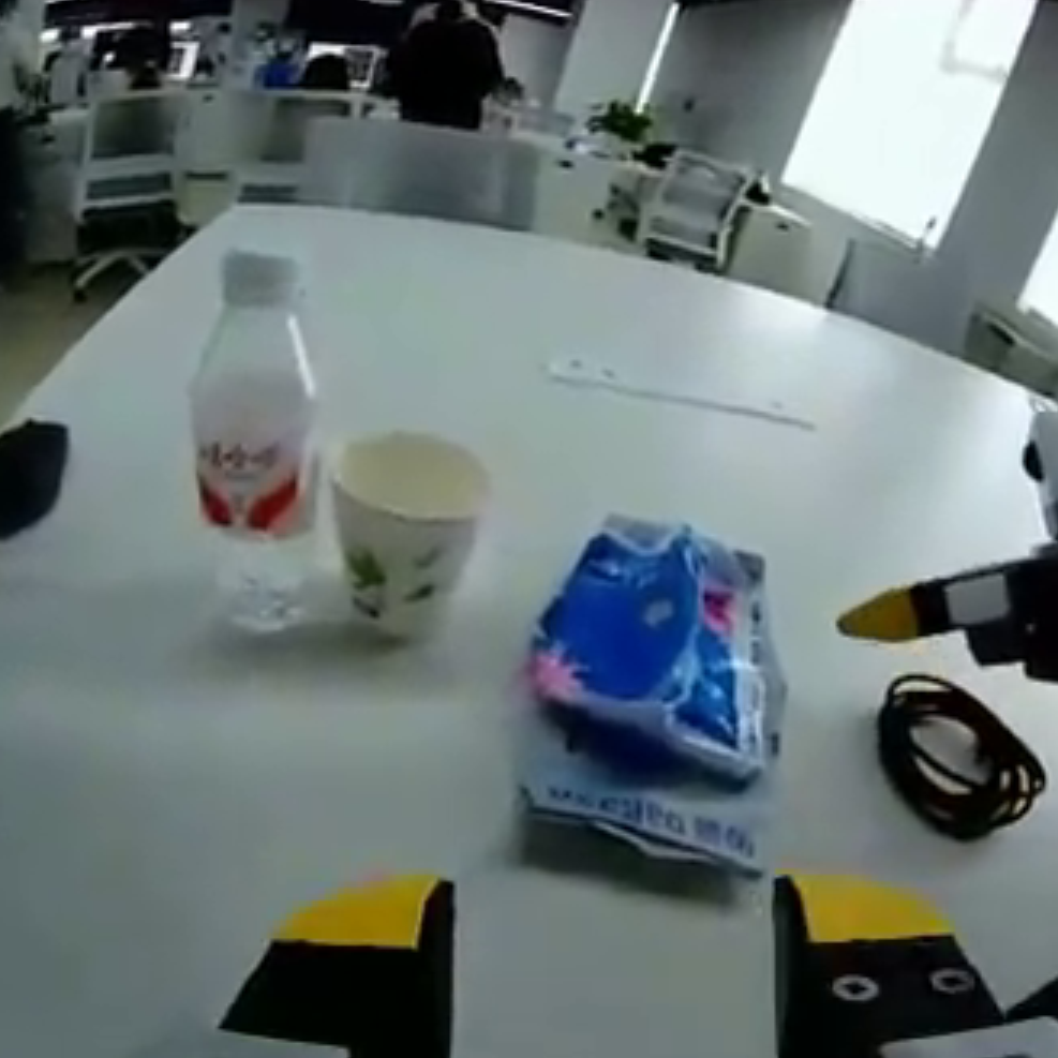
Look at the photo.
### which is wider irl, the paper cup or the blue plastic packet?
The blue plastic packet

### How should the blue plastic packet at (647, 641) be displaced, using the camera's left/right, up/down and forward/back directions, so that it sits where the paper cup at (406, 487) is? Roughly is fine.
Left: 11 centimetres, up: 7 centimetres, back: 3 centimetres

